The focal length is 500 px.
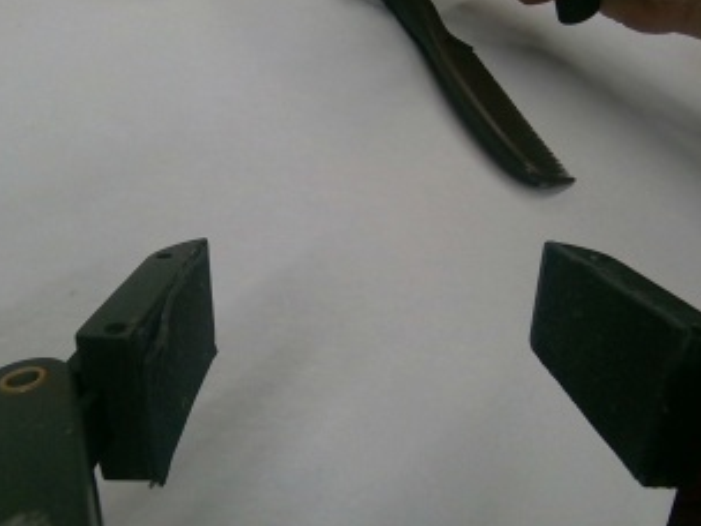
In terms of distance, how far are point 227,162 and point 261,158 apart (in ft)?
0.048

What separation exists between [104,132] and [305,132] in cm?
8.0

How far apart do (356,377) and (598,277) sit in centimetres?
9.1

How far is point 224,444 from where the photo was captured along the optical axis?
136 millimetres

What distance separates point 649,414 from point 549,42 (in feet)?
1.117

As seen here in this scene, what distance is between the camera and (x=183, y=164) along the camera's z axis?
0.182 m

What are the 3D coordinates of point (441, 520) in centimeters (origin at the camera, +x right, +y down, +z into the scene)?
(2.7, 7.6, 14.9)

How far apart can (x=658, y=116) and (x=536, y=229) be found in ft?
0.619

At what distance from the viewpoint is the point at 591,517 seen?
169 millimetres

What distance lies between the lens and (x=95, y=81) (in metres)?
0.187

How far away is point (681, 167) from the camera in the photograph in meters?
0.326

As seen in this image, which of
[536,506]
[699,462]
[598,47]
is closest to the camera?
[699,462]

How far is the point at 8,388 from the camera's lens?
61mm

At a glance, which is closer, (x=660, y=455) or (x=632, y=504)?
(x=660, y=455)

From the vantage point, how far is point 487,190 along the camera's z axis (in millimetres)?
241

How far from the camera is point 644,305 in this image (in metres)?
0.080

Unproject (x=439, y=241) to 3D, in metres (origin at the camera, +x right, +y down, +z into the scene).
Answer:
(0.037, -0.009, 0.211)

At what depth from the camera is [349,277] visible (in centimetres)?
18.3

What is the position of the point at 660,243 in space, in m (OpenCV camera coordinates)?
(0.164, -0.010, 0.273)

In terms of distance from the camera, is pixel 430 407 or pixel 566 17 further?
pixel 566 17

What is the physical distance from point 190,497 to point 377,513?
5.3 centimetres

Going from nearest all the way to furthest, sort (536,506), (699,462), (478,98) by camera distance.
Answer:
(699,462), (536,506), (478,98)

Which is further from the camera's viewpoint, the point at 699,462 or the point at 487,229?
the point at 487,229
